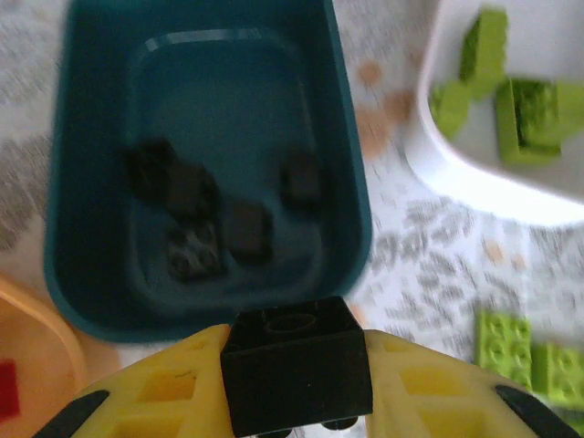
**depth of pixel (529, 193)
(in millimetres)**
195

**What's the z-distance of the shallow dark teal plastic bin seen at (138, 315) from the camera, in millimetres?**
206

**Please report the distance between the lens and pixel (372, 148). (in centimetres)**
26.8

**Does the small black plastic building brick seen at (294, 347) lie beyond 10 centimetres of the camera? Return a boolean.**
False

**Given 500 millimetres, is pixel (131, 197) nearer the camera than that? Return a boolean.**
True

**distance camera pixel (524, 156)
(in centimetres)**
24.8

